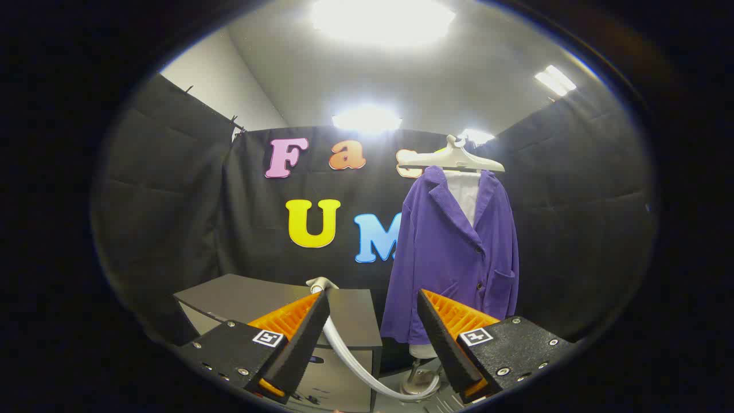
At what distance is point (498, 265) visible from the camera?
0.449 m

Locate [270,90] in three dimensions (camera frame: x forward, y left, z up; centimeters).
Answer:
(160.9, 128.9, 180.7)

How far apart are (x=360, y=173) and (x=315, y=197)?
1.032 ft

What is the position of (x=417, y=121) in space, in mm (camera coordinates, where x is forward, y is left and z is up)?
(2688, -760, 1742)

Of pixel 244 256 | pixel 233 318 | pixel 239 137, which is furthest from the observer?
pixel 239 137

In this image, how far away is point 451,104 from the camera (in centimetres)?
210.3

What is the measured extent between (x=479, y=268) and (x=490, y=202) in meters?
0.224

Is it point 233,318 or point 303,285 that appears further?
point 303,285

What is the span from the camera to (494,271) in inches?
17.10

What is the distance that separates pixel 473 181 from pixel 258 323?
0.618 meters

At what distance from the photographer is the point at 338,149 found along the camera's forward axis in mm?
1126

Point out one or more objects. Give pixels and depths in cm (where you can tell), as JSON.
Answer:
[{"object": "light grey hose", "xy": [355, 364]}, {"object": "stand", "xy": [421, 378]}, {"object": "white shirt", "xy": [467, 192], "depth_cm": 51.5}, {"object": "pale hanger", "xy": [453, 158]}, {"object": "dark-topped cabinet", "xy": [241, 298], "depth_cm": 35.9}, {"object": "purple jacket", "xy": [453, 258], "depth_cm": 46.5}]

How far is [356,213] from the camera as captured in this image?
41.56 inches

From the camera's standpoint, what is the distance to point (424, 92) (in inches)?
76.10

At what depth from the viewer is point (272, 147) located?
1035 mm

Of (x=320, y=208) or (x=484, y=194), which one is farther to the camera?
(x=320, y=208)

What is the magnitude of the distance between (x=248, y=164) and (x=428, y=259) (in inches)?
45.09

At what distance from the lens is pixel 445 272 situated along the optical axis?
45.8 cm
